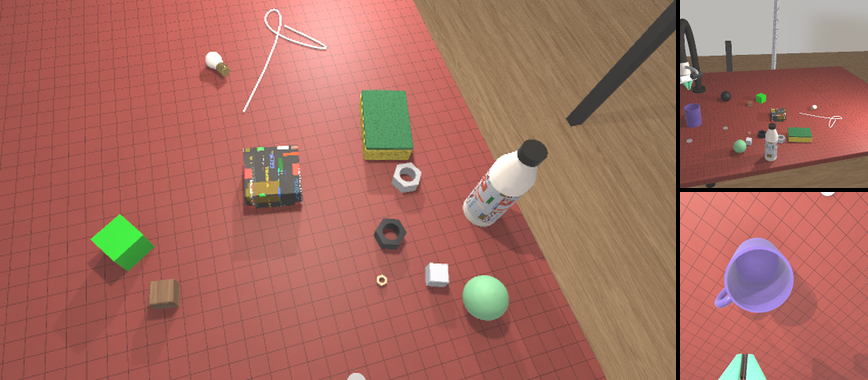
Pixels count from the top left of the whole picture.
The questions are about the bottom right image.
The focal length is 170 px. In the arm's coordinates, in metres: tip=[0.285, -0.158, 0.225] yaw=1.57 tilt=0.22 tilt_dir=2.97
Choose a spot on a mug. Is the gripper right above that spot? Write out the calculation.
Mug: at (756, 278)
Where the gripper would land: (749, 277)
Offset right in the picture: about 0.012 m
Offset up in the picture: about -0.001 m
Picture right, in the arm's axes = (cos(yaw), sin(yaw)) = (cos(1.57), sin(1.57)) = (0.001, 1.000)
Picture up, in the arm's axes = (-sin(yaw), cos(yaw)) = (-1.000, 0.001)
Move = offset right * picture right + offset up * picture up = 0.012 * (0.001, 1.000) + (-0.001) * (-1.000, 0.001) = (0.001, 0.012) m
Goal = tip + move = (0.285, -0.158) + (0.001, 0.012) = (0.286, -0.146) m
Distance to move = sqrt(0.001^2 + 0.012^2) = 0.012 m
Lined up (within 0.02 m)? 0.012 < 0.02, so yes
